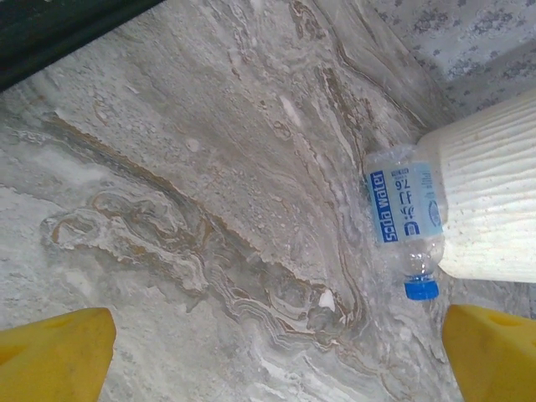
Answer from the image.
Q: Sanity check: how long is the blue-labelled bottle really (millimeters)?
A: 161 millimeters
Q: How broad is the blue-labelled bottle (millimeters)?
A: 67 millimeters
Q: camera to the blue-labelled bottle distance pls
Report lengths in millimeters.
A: 326 millimeters
